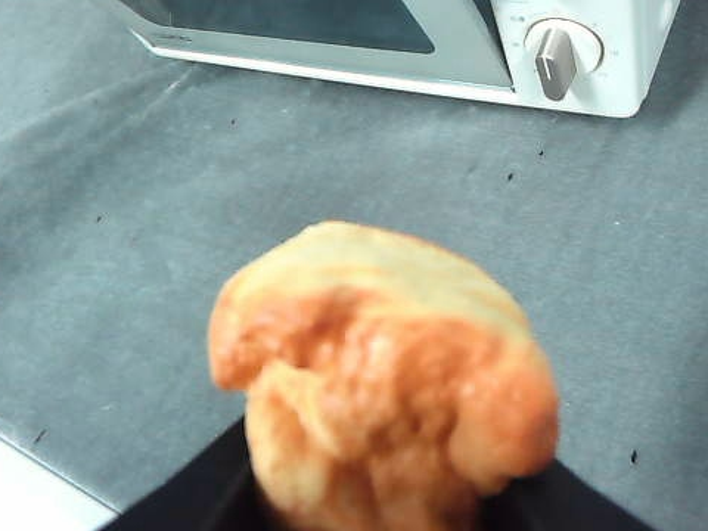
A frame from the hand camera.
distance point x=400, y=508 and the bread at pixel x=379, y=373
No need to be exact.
The Euclidean distance from point x=400, y=508 to the bread at pixel x=379, y=373 measures 16 mm.
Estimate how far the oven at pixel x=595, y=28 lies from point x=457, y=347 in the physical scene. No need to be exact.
Measured point to point, point x=457, y=347 and the oven at pixel x=595, y=28 are 256 mm apart.
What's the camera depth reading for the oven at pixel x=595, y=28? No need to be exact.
The oven at pixel x=595, y=28 has a depth from the camera of 287 mm.
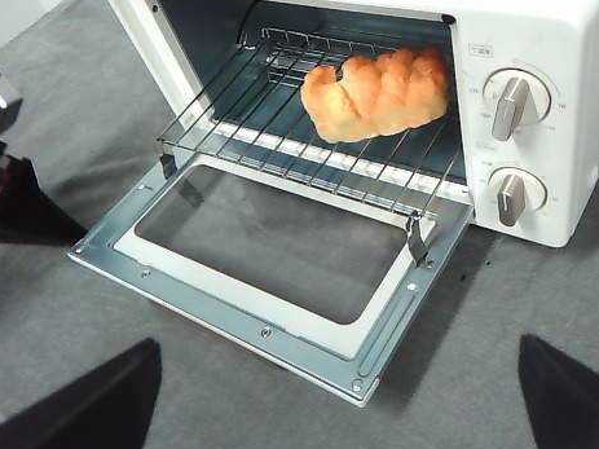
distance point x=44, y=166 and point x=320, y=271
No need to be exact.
The Euclidean distance from point x=44, y=166 to point x=320, y=271 measures 362 mm.
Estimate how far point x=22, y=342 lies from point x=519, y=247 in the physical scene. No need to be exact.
Measured point to point, point x=519, y=247 and point x=22, y=342 are 407 mm apart.
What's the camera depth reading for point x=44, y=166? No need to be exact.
Point x=44, y=166 has a depth from the camera of 654 mm.
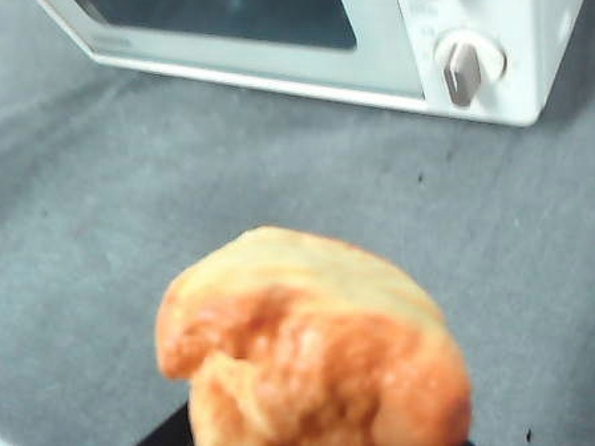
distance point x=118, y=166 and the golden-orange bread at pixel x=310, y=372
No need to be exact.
The Euclidean distance from point x=118, y=166 to the golden-orange bread at pixel x=310, y=372 measures 434 mm.
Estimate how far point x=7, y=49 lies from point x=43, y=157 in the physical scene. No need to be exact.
Measured point to point, point x=43, y=157 and point x=7, y=49 are 167 mm apart.
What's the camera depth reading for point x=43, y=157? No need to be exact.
Point x=43, y=157 has a depth from the camera of 517 mm.
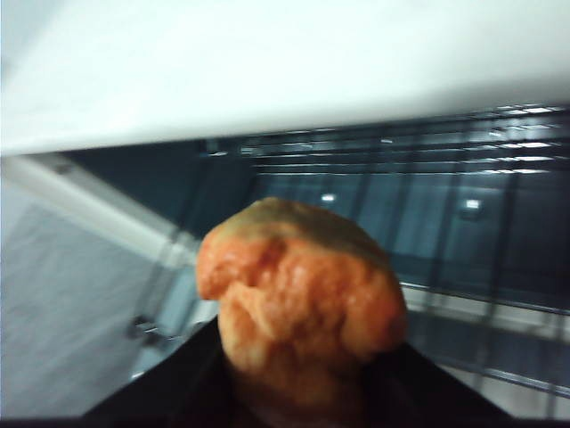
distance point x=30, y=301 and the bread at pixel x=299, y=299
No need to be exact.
The Euclidean distance from point x=30, y=301 to the bread at pixel x=299, y=299 measures 539 mm.
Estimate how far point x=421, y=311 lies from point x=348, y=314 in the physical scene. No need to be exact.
Measured point to point, point x=348, y=314 and point x=421, y=311 are 155 mm apart.
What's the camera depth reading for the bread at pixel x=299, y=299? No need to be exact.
The bread at pixel x=299, y=299 has a depth from the camera of 76 mm.
